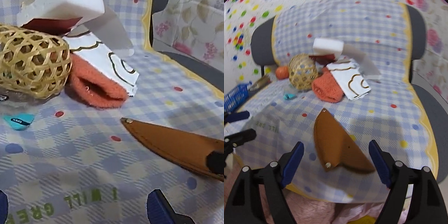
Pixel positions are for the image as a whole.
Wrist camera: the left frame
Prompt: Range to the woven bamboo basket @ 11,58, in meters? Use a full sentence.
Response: Relative to the camera, the woven bamboo basket @ 11,58 sits at a depth of 0.199 m.

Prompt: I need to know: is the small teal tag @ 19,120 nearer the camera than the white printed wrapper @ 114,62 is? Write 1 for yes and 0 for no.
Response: 1

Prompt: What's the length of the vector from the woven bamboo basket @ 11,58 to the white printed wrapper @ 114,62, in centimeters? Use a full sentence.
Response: The direct distance between the woven bamboo basket @ 11,58 and the white printed wrapper @ 114,62 works out to 15.8 cm.

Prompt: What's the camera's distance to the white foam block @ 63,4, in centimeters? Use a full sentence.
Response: The estimated depth of the white foam block @ 63,4 from the camera is 22.6 cm.

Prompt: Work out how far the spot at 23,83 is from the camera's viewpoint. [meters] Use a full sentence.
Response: In this image, the depth of the spot at 23,83 is roughly 0.210 m.

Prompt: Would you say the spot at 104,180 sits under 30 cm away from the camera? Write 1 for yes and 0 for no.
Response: 1

